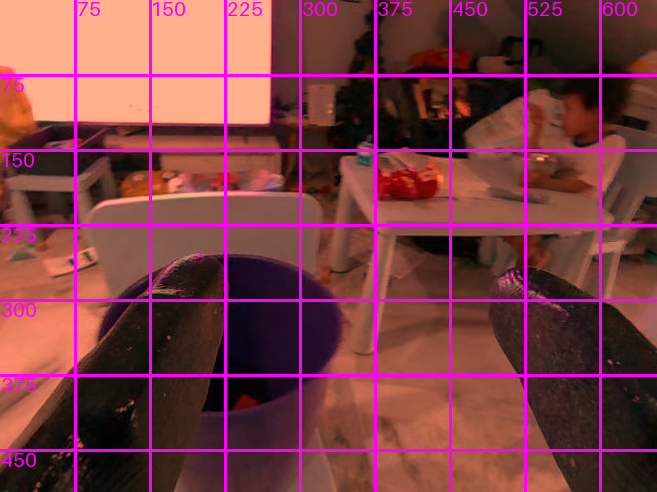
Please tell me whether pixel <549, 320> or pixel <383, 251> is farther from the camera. Pixel <383, 251>
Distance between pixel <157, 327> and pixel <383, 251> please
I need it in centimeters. About 102 cm
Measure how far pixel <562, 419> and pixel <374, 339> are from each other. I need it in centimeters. About 117 cm
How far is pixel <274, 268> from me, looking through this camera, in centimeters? About 59 cm
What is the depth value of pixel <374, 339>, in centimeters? About 121 cm
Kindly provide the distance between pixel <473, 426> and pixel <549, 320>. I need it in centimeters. About 112 cm
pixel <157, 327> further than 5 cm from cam Yes
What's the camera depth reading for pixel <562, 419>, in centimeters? About 8 cm
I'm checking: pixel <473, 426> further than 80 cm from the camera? Yes
